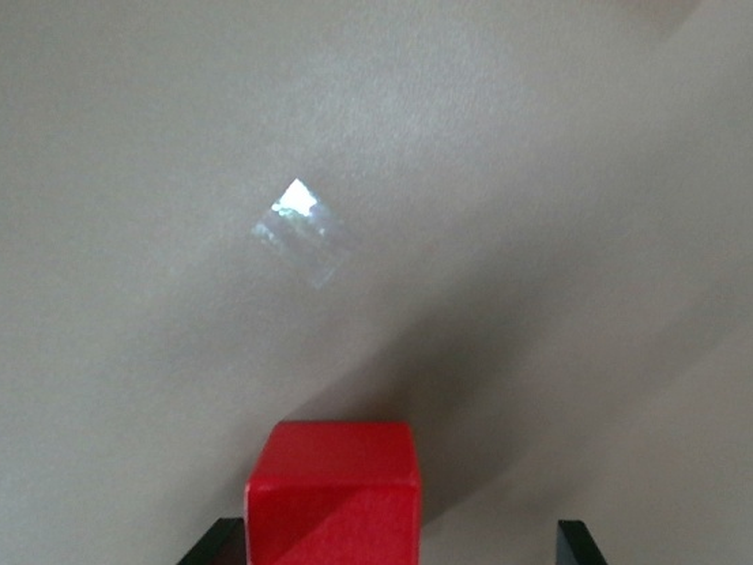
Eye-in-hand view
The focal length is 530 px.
1. Should the TCP slide left or right to align with the red block at 332,486?
left
